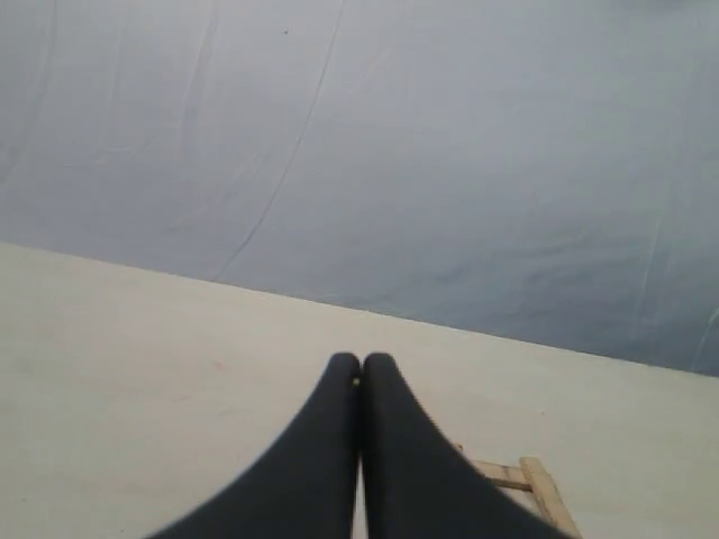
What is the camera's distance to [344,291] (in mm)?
853

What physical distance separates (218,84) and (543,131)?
1.538 feet

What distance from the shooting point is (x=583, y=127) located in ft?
2.70

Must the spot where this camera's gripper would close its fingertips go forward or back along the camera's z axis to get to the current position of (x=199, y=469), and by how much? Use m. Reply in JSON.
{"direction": "forward", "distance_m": 0.278}

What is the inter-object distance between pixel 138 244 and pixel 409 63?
45.3cm

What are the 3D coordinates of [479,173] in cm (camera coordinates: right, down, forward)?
(18.2, -10.7, 82.8)

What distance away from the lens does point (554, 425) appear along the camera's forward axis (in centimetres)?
57.0

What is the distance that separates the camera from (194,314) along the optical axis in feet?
1.96

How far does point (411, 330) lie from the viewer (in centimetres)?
69.3

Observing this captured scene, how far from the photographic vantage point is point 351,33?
0.75 meters

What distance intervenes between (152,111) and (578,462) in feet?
2.12

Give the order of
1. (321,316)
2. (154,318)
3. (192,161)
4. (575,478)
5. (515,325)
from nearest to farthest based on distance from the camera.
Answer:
(575,478) < (154,318) < (321,316) < (192,161) < (515,325)

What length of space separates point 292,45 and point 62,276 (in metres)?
0.41

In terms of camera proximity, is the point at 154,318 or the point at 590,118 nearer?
the point at 154,318

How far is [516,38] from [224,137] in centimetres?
42.8

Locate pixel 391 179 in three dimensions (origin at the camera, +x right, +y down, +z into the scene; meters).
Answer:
(0.050, -0.097, 0.813)

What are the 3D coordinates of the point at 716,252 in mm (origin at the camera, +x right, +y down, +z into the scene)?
(574, 12, 894)

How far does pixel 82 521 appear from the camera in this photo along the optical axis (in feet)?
1.11

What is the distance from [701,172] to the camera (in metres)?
0.85

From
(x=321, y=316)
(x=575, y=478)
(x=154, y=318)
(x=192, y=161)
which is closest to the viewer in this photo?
(x=575, y=478)

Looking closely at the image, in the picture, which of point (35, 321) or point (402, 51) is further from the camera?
point (402, 51)

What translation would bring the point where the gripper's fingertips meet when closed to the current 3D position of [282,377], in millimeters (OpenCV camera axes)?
(-73, 95, 409)

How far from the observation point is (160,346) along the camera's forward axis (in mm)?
528

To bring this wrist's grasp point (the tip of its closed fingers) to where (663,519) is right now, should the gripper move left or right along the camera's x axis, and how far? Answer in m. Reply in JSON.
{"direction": "right", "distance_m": 0.256}

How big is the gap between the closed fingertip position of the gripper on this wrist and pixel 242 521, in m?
0.06

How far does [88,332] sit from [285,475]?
0.51 m

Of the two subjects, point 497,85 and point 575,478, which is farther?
point 497,85
